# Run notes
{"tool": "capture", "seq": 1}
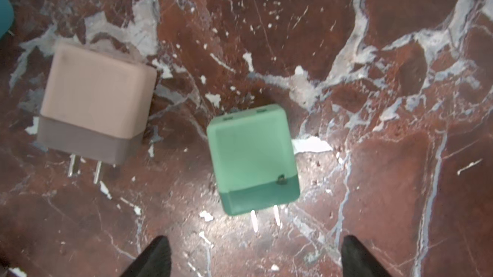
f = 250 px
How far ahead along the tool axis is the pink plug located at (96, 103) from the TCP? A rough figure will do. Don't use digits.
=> Forty-two millimetres
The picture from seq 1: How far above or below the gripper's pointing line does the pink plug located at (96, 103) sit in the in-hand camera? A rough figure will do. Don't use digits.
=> Up: thirty-nine millimetres
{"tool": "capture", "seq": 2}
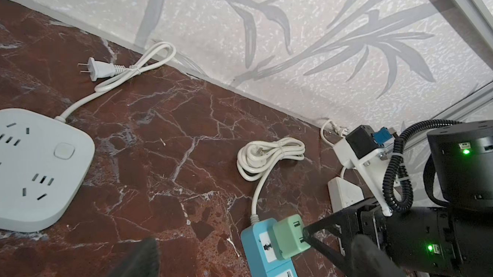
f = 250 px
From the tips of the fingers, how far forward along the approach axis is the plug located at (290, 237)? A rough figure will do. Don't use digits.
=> One hundred fifty-four millimetres
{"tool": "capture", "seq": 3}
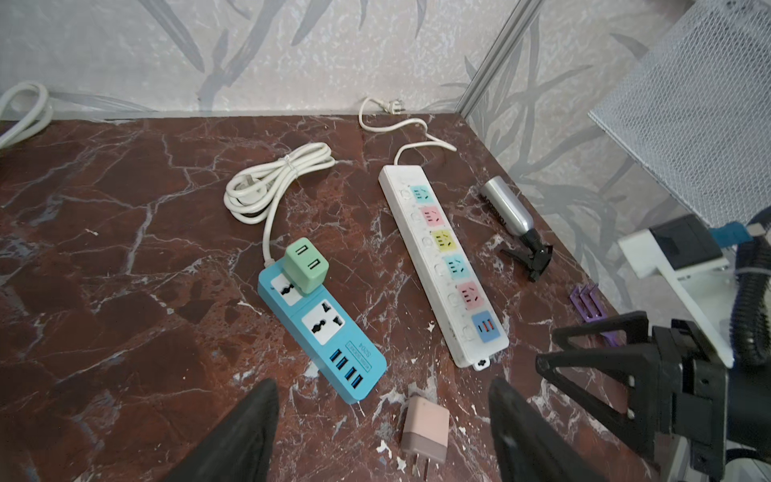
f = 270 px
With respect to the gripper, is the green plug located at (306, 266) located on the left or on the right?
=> Left
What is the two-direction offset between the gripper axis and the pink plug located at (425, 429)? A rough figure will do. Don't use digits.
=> Right: forty-four millimetres and down: one hundred ninety-two millimetres
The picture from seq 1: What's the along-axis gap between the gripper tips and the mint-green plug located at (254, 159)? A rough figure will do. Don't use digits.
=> Thirty-eight millimetres
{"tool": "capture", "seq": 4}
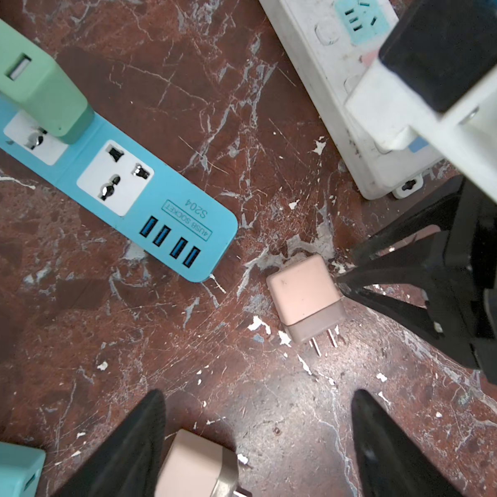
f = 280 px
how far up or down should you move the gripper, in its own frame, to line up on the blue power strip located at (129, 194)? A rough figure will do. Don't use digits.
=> Up: thirty-eight millimetres
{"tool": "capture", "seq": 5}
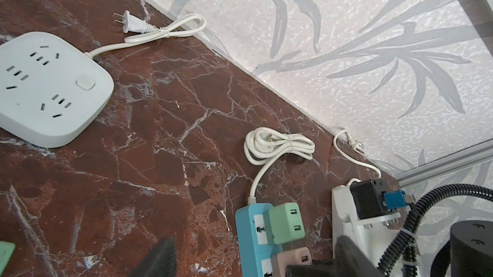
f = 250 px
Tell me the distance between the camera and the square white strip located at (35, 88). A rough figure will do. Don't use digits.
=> Two hundred forty-one millimetres
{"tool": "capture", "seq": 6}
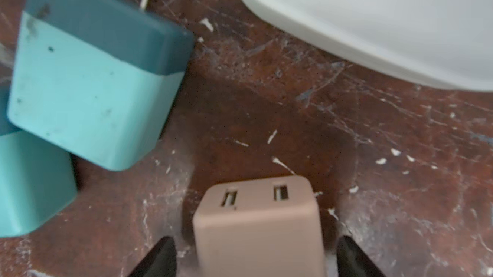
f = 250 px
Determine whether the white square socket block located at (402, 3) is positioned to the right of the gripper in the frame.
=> Yes
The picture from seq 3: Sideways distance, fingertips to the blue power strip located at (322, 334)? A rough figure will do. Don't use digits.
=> Left: sixty-one millimetres
